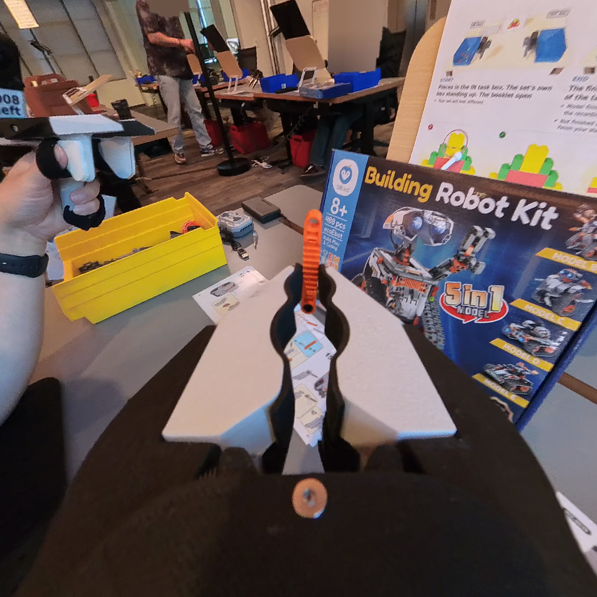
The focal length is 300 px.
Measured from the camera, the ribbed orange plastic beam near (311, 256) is 13.8 cm away.
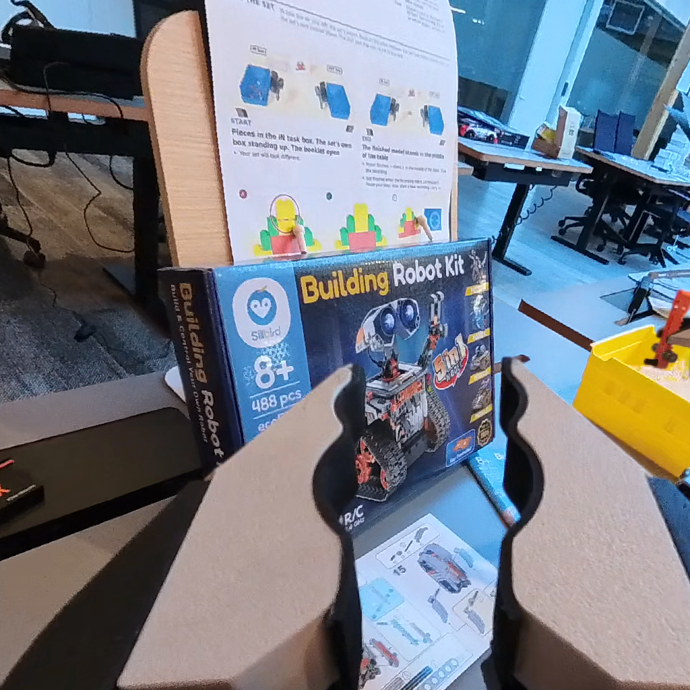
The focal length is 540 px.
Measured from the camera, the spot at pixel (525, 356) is 85.6 cm away.
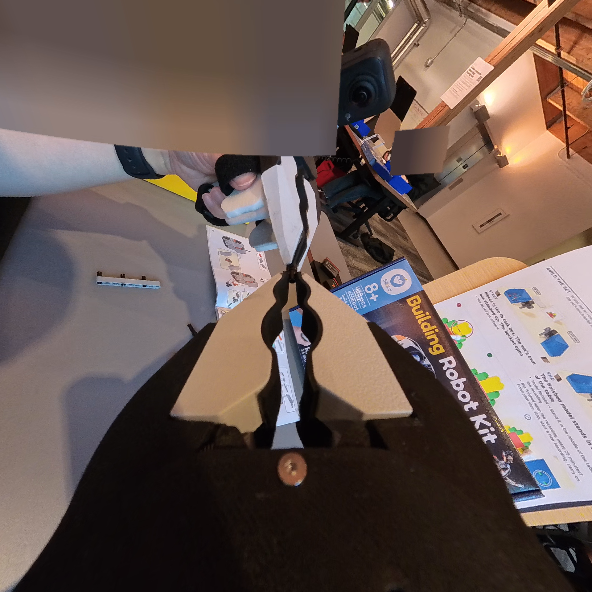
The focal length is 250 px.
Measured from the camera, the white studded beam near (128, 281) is 32.4 cm away.
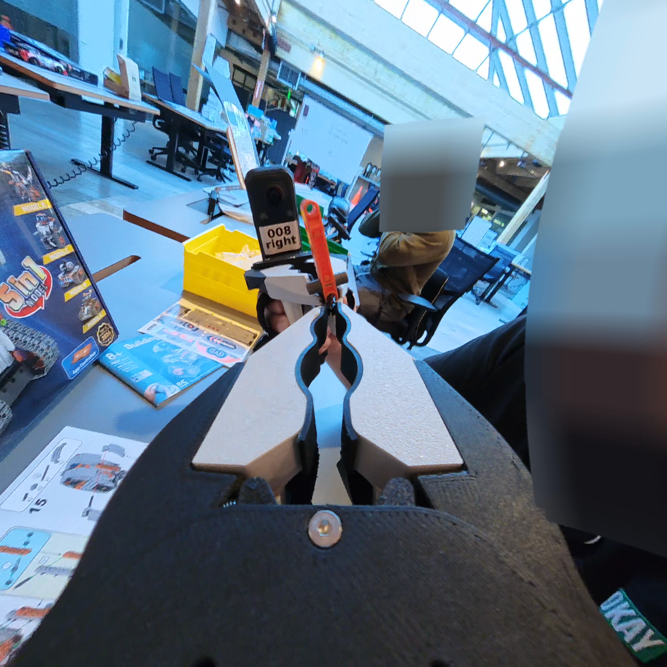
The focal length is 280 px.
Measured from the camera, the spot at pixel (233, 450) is 6.8 cm away.
